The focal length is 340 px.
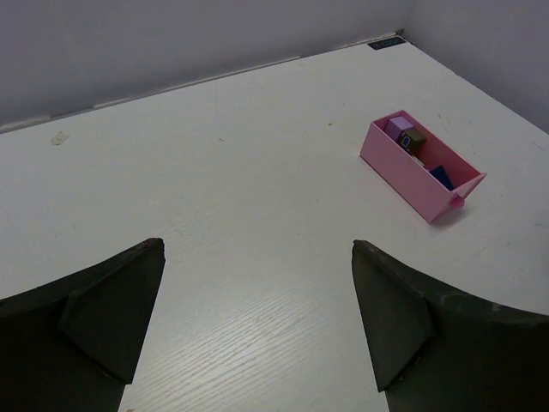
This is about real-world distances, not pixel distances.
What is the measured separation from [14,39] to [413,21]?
2.929 ft

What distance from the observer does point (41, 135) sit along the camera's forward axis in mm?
551

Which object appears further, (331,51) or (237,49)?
(331,51)

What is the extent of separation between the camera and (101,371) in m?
0.10

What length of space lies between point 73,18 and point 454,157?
2.018ft

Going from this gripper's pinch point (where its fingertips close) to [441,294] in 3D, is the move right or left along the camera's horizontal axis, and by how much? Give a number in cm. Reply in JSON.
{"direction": "right", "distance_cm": 4.9}

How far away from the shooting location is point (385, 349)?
0.348ft

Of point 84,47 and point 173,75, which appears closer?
point 84,47

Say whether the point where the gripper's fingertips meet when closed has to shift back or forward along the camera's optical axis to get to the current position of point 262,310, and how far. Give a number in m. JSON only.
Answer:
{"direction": "forward", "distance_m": 0.257}

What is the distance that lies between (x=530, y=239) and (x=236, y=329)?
0.46 meters

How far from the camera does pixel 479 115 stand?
0.69 meters

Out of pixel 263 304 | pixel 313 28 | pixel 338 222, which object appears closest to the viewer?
pixel 263 304

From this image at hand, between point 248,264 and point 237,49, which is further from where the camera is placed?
point 237,49

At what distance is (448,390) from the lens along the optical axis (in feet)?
0.23

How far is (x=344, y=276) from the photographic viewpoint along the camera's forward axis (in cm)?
44.2

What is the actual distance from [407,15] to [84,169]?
34.18 inches

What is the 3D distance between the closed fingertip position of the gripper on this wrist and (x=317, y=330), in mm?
286

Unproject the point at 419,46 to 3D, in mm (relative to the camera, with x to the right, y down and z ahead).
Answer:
(407, -435, 893)

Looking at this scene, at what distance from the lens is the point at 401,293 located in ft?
0.31

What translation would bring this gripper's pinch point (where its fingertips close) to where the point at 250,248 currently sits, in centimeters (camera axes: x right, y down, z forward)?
(-1.8, 3.6, 30.7)

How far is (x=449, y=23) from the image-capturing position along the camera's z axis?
80.7cm

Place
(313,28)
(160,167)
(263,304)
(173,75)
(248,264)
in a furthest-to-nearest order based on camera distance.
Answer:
(313,28)
(173,75)
(160,167)
(248,264)
(263,304)

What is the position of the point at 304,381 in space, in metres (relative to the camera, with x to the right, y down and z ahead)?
(0.040, 0.187, 0.363)

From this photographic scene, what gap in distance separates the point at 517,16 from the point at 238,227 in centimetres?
72.5

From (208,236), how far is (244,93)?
334mm

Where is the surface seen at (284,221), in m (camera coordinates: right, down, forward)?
(0.024, 0.017, 0.488)

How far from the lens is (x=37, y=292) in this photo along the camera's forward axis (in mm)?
86
